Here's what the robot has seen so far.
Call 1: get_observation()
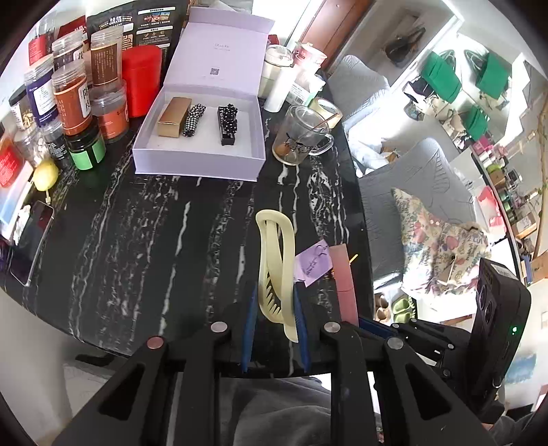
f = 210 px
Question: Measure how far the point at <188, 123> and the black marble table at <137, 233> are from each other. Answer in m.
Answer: 0.234 meters.

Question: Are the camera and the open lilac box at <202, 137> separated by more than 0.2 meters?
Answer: Yep.

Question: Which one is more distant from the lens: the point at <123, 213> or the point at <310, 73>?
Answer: The point at <310, 73>.

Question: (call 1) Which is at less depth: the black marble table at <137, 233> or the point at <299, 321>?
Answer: The point at <299, 321>.

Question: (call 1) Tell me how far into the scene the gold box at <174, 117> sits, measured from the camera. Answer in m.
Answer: 0.325 meters.

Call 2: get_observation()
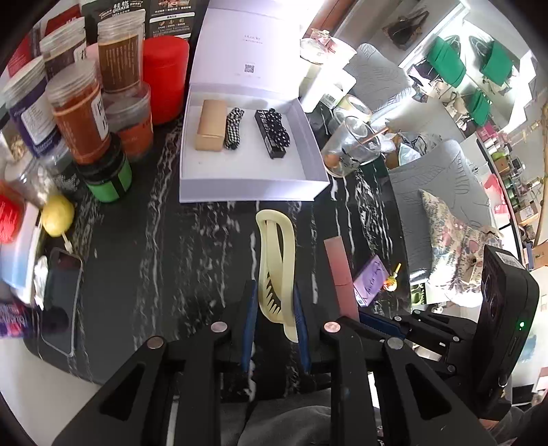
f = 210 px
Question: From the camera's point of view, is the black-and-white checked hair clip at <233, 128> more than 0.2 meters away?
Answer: Yep.

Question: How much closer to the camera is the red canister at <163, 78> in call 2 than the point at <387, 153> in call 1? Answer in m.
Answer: 1.596 meters.

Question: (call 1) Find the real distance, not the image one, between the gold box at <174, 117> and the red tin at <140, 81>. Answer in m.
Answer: 0.116 meters.

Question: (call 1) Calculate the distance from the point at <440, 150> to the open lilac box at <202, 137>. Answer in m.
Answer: 0.679 meters.

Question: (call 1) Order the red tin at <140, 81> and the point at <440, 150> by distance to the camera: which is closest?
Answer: The red tin at <140, 81>.

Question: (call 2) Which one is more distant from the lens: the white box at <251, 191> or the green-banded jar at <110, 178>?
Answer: The white box.

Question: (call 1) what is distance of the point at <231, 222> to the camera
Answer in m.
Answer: 0.329 meters.

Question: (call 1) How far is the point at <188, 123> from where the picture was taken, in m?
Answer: 0.349 meters.

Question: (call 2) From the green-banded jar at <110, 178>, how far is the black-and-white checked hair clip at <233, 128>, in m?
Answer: 0.217 meters.

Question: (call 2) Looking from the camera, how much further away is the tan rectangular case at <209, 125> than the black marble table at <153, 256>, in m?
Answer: 0.048 meters.

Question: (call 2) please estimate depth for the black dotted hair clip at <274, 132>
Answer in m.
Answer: 0.343 meters.

